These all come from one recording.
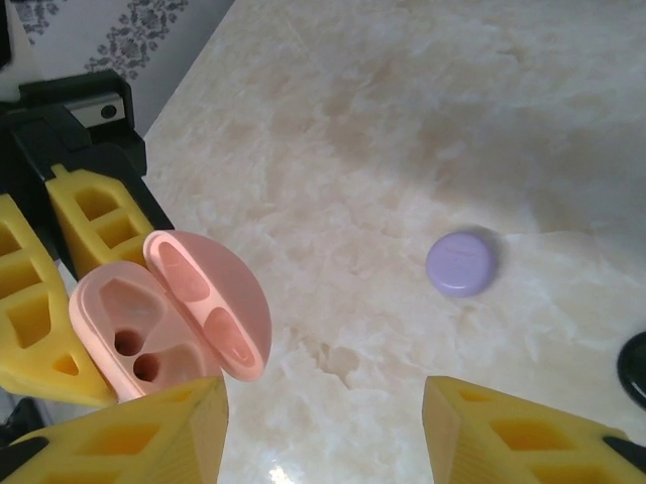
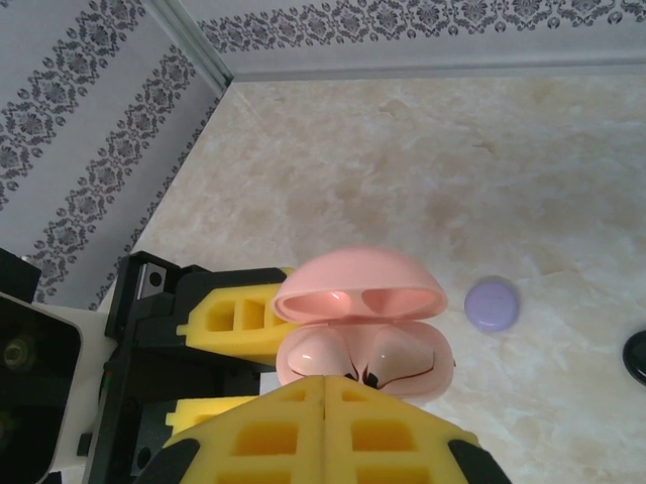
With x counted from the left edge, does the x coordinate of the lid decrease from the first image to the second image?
no
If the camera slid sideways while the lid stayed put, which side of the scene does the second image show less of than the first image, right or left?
right
